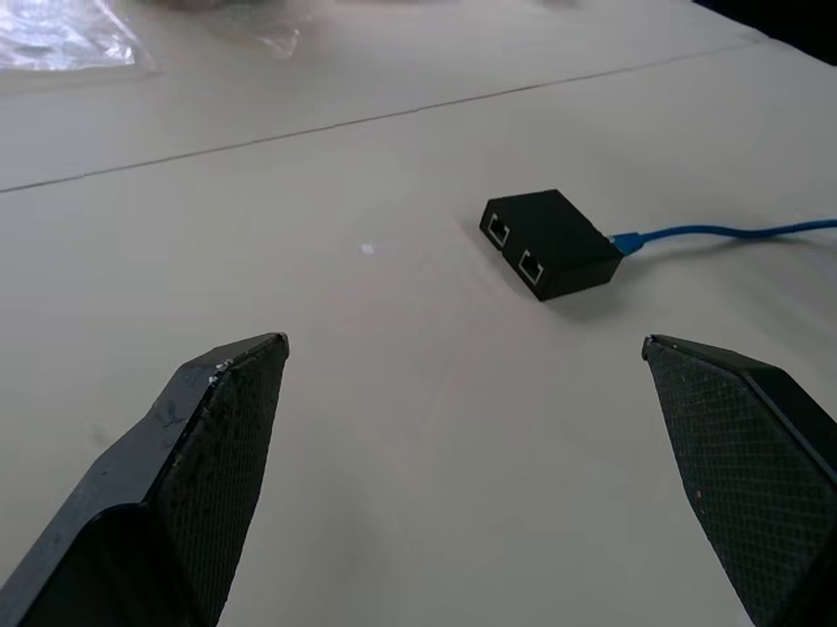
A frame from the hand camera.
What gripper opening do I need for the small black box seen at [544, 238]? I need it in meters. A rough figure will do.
0.06
